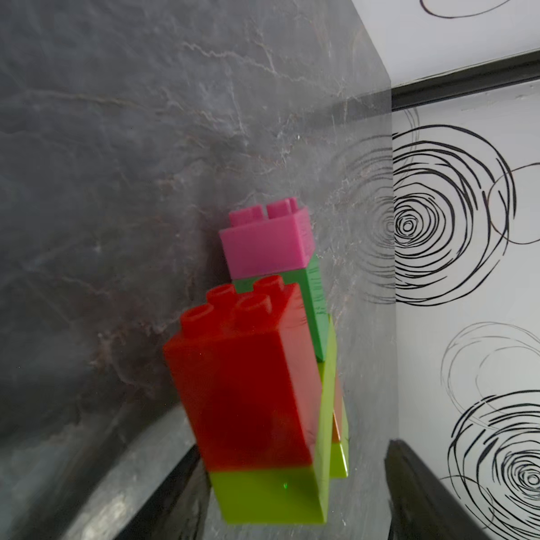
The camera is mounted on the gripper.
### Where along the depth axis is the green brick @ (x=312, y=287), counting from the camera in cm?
11.4

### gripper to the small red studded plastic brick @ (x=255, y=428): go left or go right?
left

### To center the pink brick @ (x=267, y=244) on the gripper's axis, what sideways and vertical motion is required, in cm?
1.0 to the left, 4.8 up

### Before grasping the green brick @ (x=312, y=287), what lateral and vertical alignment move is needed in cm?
0.6 to the right, 3.2 up

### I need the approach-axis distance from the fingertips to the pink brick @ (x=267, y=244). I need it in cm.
3.7

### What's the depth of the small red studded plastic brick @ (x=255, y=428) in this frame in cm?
7.3

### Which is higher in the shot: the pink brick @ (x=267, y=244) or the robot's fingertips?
the pink brick @ (x=267, y=244)

